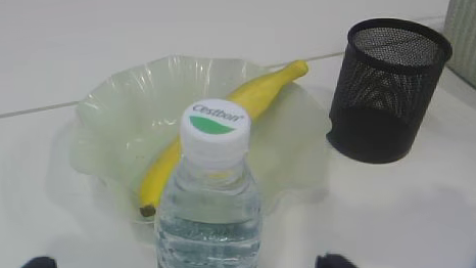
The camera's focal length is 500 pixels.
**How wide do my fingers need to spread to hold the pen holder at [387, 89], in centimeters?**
7.7 cm

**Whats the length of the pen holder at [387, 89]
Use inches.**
5.1 in

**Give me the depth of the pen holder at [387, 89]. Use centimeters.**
41.4 cm

